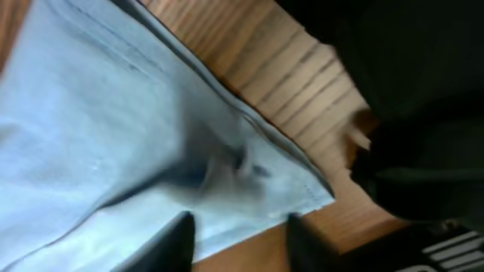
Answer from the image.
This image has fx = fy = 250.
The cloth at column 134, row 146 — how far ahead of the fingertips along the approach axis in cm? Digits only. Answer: 5.1
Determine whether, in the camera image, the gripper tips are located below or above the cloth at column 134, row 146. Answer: below
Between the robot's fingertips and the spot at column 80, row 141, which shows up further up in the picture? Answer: the spot at column 80, row 141
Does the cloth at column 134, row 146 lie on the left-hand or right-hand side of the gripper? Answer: left
